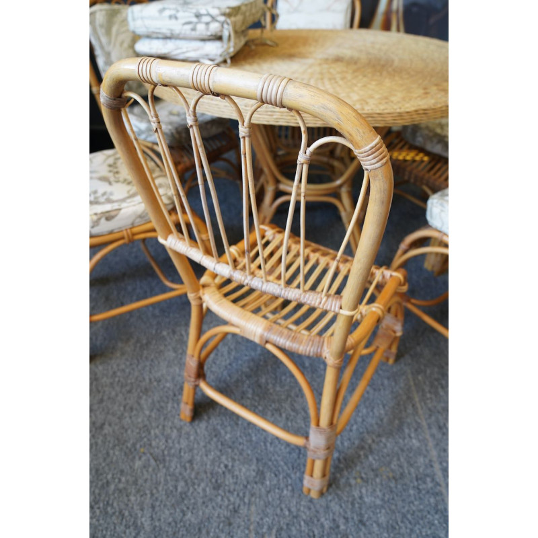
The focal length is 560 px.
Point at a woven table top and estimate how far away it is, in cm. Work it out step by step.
Position in the image: (348, 74)
Endpoints: (161, 88), (447, 76)
Size in pixels = sqrt((447 - 161)^2 + (88 - 76)^2) = 286 px
Actual size ≈ 79.9 cm
Distance = focal length * actual size / size in pixels = 560 * 79.9 / 286 = 156.4 cm
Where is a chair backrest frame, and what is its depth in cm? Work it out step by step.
Position in the image: (268, 96)
Endpoints: (113, 66), (383, 229)
Size in pixels = sqrt((383 - 113)^2 + (229 - 66)^2) = 315 px
Actual size ≈ 48.2 cm
Distance = focal length * actual size / size in pixels = 560 * 48.2 / 315 = 85.7 cm
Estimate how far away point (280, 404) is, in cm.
156.4
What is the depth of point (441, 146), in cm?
184.7
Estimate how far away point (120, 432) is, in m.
1.507
